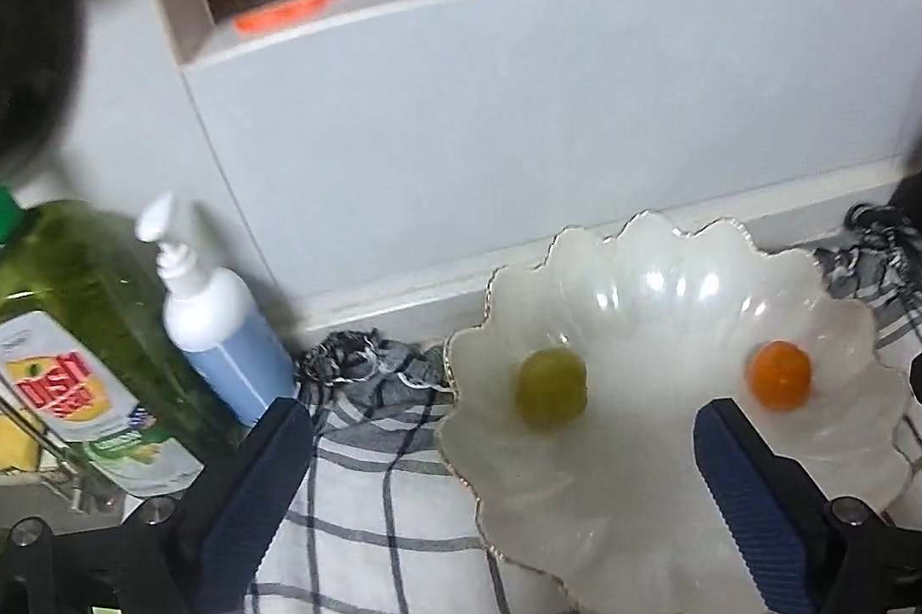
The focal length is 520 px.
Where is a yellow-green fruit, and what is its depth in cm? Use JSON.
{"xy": [549, 398], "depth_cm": 30.5}
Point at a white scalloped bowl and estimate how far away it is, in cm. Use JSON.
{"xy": [605, 506], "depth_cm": 28.4}
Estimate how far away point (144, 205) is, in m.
0.28
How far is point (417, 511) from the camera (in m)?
0.30
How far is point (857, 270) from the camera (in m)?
0.40
